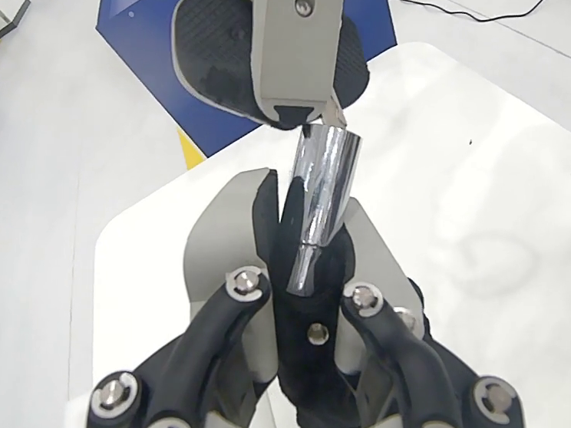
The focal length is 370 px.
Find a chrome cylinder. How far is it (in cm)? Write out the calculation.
Location: (325, 160)
Endpoints: (296, 295), (333, 126)
Apparent size = sqrt((333 - 296)^2 + (295 - 126)^2) = 173 px
True size ≈ 4.8 cm
Distance from the camera = focal length * true size / apparent size = 370 * 4.8 / 173 = 10.3 cm
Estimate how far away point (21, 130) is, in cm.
265.9
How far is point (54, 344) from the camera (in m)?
1.332
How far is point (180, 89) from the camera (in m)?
0.570
